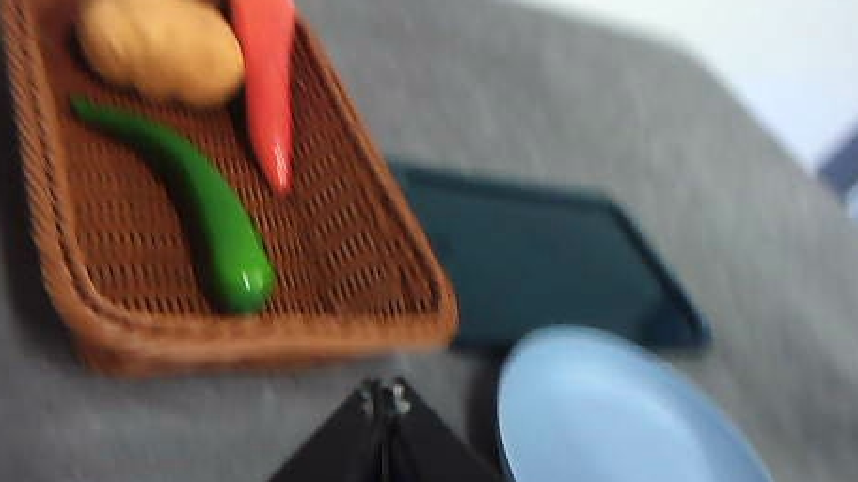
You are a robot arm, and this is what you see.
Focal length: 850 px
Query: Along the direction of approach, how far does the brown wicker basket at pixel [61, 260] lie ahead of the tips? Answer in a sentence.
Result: The forward distance from the fingertips along the approach axis to the brown wicker basket is 18.4 cm.
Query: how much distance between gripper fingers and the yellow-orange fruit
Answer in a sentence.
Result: The separation between the fingertips and the yellow-orange fruit measures 37.9 cm.
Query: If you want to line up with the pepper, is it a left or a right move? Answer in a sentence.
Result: With the gripper as reference, the pepper sits to the left.
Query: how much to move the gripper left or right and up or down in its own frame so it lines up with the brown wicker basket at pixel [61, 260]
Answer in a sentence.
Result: In the tool frame, pointing the fingers straight at the brown wicker basket at pixel [61, 260] calls for a shift of 12.2 cm to the left and 5.0 cm down.
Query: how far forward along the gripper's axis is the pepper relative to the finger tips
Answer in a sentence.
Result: The approach-axis offset between the TCP and the pepper is 29.4 cm.
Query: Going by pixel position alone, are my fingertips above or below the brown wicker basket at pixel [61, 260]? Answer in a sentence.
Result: The fingertips appear below the brown wicker basket at pixel [61, 260] in the image.
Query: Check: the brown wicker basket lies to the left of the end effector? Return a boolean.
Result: True
